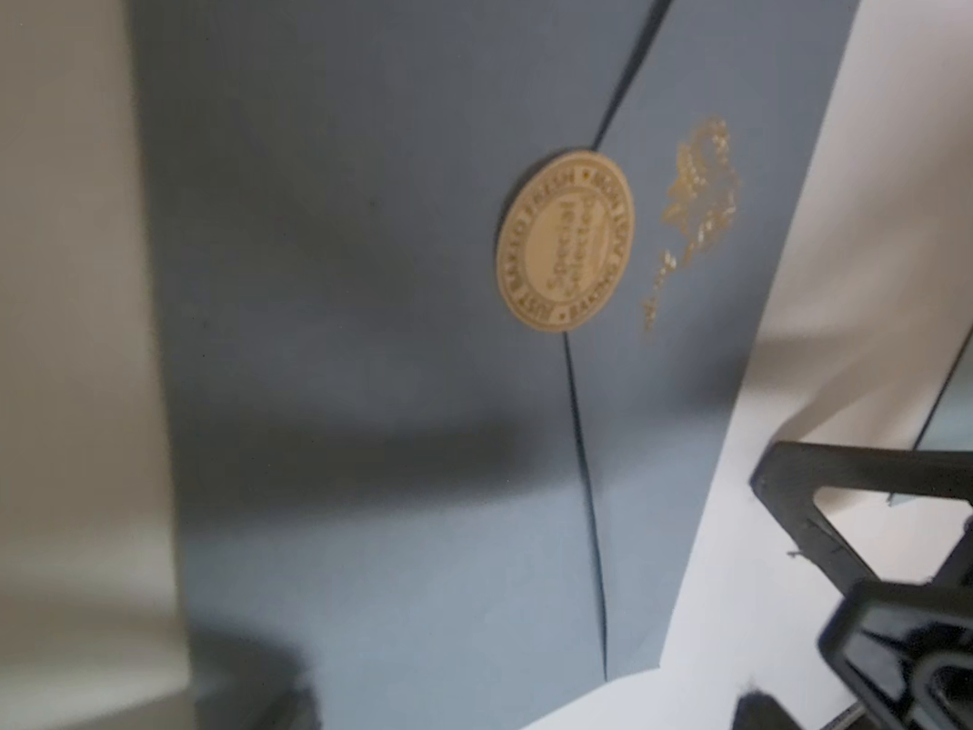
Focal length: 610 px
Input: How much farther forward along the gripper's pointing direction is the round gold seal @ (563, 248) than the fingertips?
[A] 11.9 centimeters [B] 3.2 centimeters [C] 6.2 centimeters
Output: B
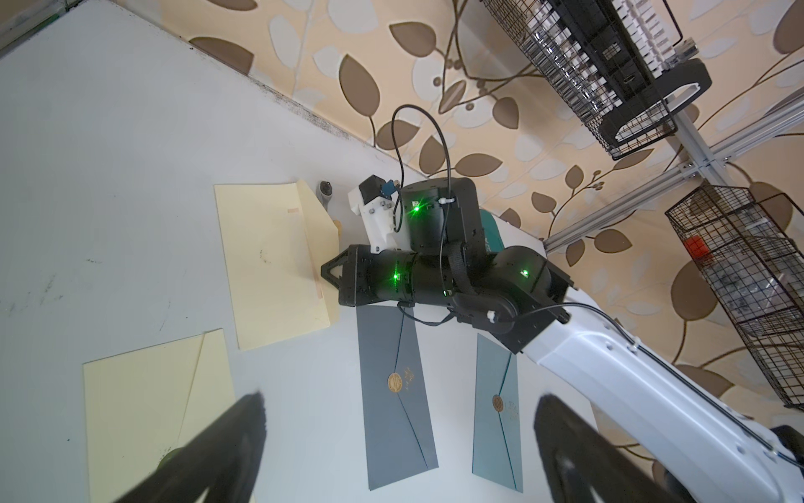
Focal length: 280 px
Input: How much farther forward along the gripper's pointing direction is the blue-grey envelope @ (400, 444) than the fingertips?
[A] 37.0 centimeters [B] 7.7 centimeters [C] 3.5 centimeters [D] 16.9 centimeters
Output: D
